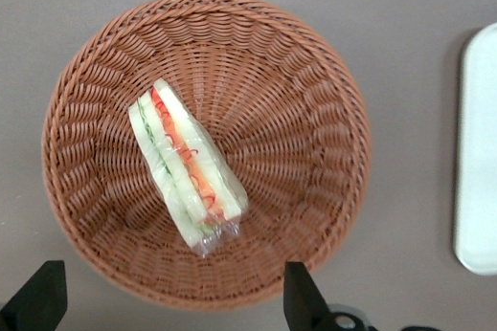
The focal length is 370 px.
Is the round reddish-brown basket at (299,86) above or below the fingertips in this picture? The round reddish-brown basket at (299,86) appears above the fingertips in the picture.
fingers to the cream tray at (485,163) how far 38.2 cm.
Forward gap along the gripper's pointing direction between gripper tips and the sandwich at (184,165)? Roughly 13.0 cm ahead of the tips.
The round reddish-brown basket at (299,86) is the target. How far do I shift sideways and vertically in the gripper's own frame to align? Go 10.3 cm right and 7.8 cm up.
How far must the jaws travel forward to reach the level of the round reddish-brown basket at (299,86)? 20.8 cm along the approach axis.
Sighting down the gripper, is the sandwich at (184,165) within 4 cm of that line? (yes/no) Yes
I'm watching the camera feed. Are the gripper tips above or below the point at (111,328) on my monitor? In the photo, the gripper tips are above the point at (111,328).
